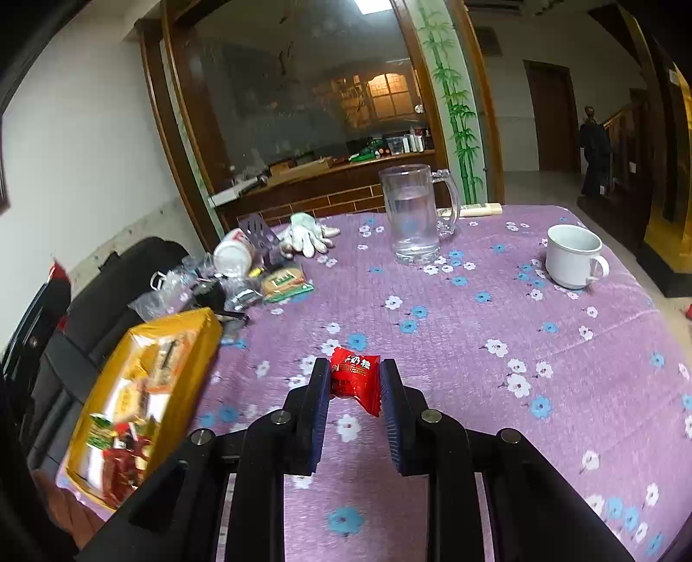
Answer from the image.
From where this photo was taken, how far away is the surface at (162,436)?
(A) 39.8 centimeters
(B) 82.9 centimeters
(C) 19.1 centimeters
Answer: C
In this picture, how far from the camera is the surface at (303,504)?
(A) 16.1 centimeters
(B) 70.6 centimeters
(C) 33.7 centimeters
(D) 148.0 centimeters
Answer: A
Work out how far the surface at (530,124) is from the camera's viewpoint.
(A) 150.4 centimeters
(B) 275.7 centimeters
Answer: B
